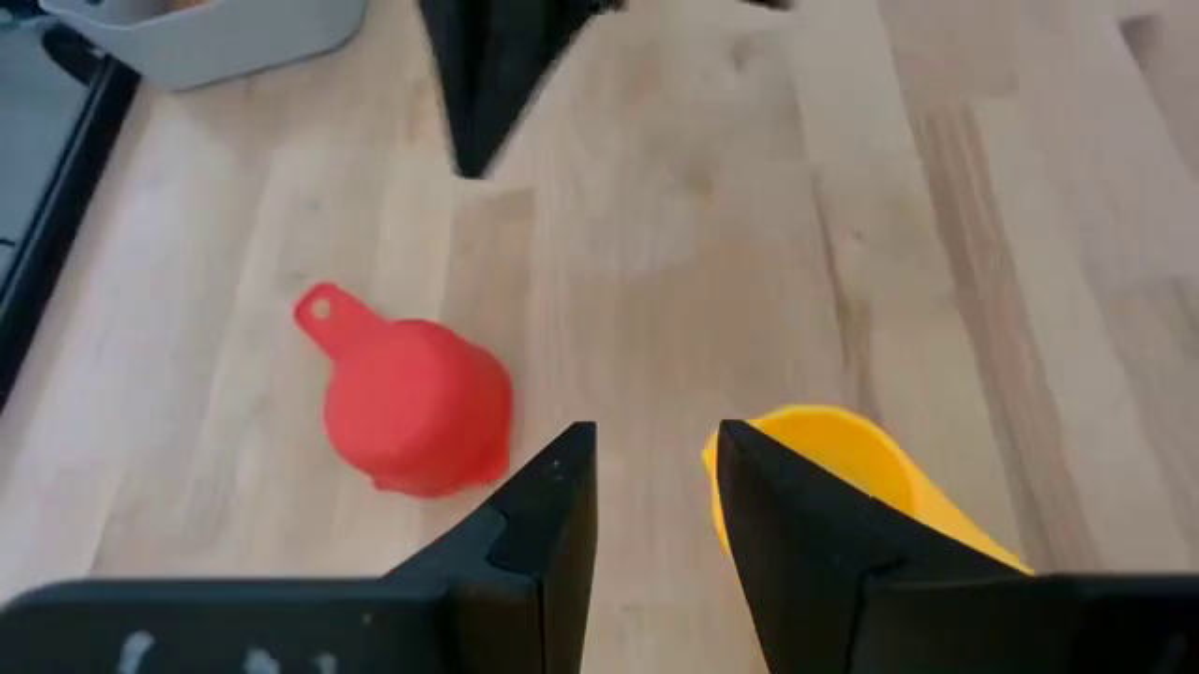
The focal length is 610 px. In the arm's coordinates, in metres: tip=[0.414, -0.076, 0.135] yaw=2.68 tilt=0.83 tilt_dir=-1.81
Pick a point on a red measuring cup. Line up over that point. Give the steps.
Red measuring cup: at (418, 395)
Going straight down, the gripper lands at: (719, 550)
Offset right in the picture ≈ -0.111 m
Offset up in the picture ≈ 0.057 m
Picture right, in the arm's axes = (cos(yaw), sin(yaw)) = (cos(2.68), sin(2.68)) = (-0.895, 0.445)
Picture up, in the arm's axes = (-sin(yaw), cos(yaw)) = (-0.445, -0.895)
Move = offset right × picture right + offset up × picture up = -0.111 × (-0.895, 0.445) + 0.057 × (-0.445, -0.895) = (0.074, -0.100) m
Target = tip + move = (0.414, -0.076) + (0.074, -0.100) = (0.488, -0.176) m
Length of the move = √(0.074² + (-0.100)²) = 0.124 m
Lined up before moving (within 0.02 m)? 0.124 ≥ 0.02, so no
